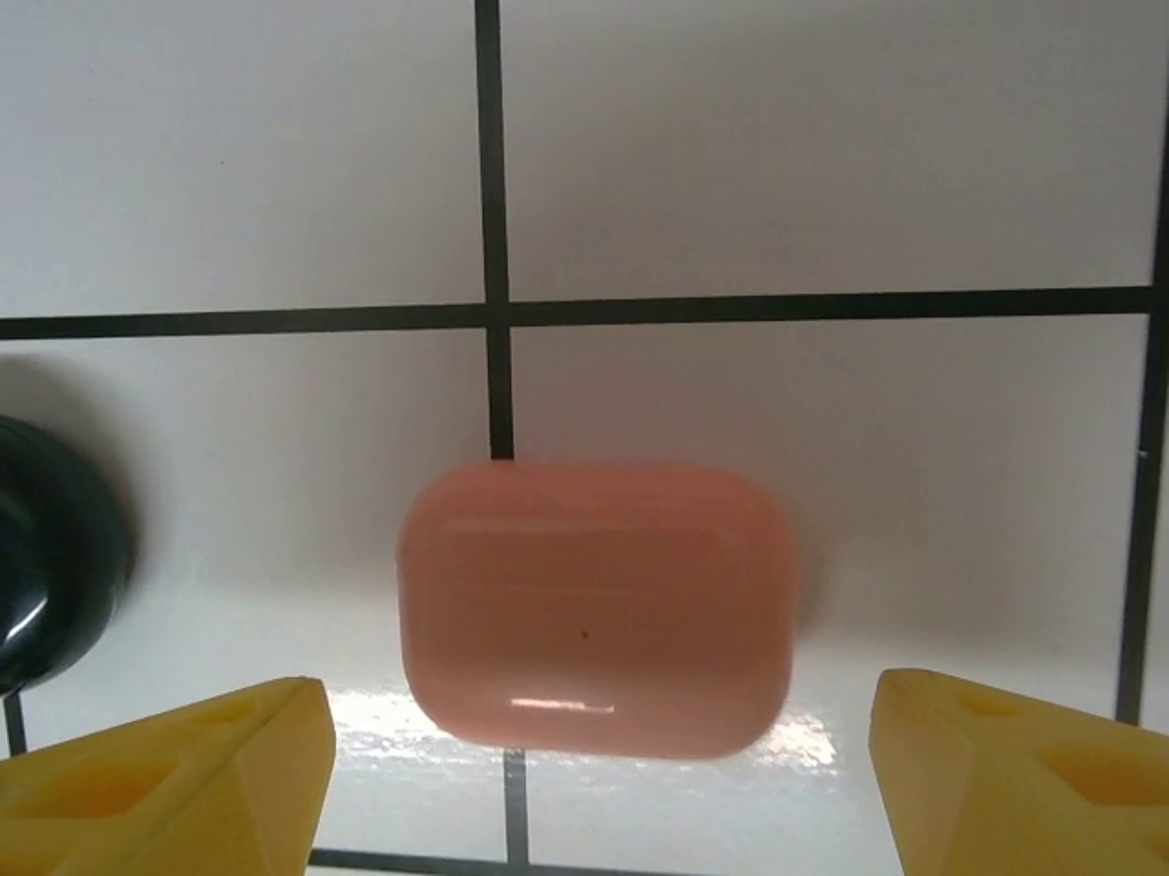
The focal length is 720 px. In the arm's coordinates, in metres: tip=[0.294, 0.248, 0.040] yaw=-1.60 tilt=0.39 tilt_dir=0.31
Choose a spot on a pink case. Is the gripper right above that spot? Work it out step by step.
Pink case: at (600, 610)
Going straight down, the gripper lands at: (608, 682)
Error right in the picture ≈ -0.001 m
Error up in the picture ≈ 0.010 m
Picture right, in the arm's axes = (cos(yaw), sin(yaw)) = (cos(-1.60), sin(-1.60)) = (-0.029, -1.000)
Picture up, in the arm's axes = (-sin(yaw), cos(yaw)) = (1.000, -0.029)
Move = error right × picture right + error up × picture up = -0.001 × (-0.029, -1.000) + 0.010 × (1.000, -0.029) = (0.010, 0.001) m
Goal = tip + move = (0.294, 0.248) + (0.010, 0.001) = (0.304, 0.249) m
Length of the move = √(0.010² + 0.001²) = 0.010 m
Lined up (within 0.02 m)? 0.010 < 0.02, so yes
